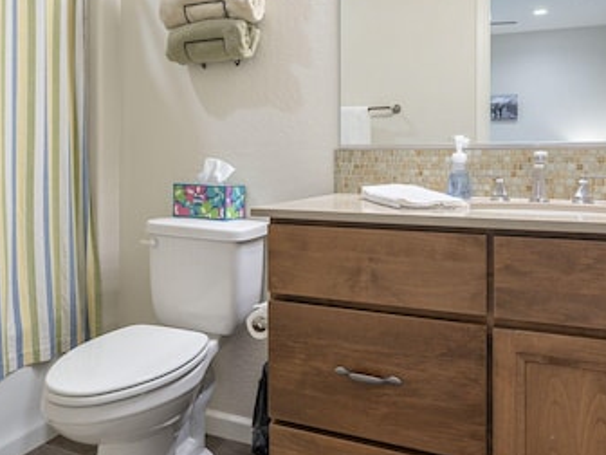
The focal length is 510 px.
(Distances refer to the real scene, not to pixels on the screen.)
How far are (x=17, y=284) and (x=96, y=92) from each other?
738mm

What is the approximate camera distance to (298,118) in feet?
5.42

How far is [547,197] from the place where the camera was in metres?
1.35

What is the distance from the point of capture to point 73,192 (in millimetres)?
1833

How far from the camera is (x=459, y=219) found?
986 mm

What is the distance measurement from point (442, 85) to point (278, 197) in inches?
25.0

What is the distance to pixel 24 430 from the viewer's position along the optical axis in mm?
1766

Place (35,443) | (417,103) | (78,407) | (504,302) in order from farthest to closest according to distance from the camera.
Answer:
(35,443) > (417,103) > (78,407) > (504,302)

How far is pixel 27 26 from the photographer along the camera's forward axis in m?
1.64

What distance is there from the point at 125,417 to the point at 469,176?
3.54ft

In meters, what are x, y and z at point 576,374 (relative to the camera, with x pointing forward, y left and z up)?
(0.93, -0.49, -0.26)

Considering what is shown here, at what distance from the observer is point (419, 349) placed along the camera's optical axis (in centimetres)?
104

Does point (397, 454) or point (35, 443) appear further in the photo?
point (35, 443)

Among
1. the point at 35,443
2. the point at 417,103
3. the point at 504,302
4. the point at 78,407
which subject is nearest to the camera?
the point at 504,302

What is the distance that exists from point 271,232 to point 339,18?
79cm

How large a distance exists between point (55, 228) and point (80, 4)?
82 cm

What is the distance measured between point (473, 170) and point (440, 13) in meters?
0.47

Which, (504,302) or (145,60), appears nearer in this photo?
(504,302)

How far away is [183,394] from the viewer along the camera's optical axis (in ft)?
4.43

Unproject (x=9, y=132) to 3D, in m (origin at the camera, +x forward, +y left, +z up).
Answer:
(1.61, 0.93, 0.30)

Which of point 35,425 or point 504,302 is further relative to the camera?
point 35,425

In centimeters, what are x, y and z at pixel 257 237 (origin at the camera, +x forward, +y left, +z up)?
(157, 14, -2)

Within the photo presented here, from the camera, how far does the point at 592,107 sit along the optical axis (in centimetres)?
132
